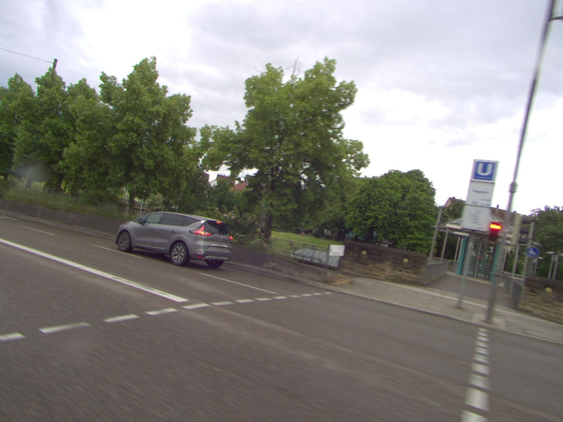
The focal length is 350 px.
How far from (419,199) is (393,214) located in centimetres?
651

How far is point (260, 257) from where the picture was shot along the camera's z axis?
13776mm

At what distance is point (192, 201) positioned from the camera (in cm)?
6154

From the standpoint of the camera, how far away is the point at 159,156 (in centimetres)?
1897

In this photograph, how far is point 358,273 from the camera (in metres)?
16.2

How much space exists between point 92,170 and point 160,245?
12.2m

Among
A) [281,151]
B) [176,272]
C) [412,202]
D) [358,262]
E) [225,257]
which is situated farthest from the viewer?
[412,202]

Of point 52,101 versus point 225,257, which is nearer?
point 225,257

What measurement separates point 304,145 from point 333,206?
3.63m

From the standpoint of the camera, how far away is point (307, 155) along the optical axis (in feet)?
47.4

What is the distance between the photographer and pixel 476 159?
1133cm

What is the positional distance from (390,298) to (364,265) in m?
4.81

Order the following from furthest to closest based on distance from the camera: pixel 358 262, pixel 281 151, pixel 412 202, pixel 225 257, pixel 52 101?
pixel 412 202, pixel 52 101, pixel 358 262, pixel 281 151, pixel 225 257

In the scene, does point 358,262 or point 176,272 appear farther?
point 358,262

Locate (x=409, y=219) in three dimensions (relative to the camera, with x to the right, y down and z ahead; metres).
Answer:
(26.25, 1.80, 71.04)

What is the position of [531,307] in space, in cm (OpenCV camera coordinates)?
(980, 366, 1355)

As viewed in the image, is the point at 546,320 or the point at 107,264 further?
the point at 546,320

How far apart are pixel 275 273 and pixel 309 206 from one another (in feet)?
11.9

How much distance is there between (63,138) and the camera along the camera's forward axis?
24.3 metres

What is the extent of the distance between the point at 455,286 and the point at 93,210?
21634 millimetres

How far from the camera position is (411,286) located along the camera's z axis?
15.1 meters

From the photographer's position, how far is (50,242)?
1186 centimetres

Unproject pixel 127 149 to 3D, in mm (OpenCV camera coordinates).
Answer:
(-9558, -3628, 21624)
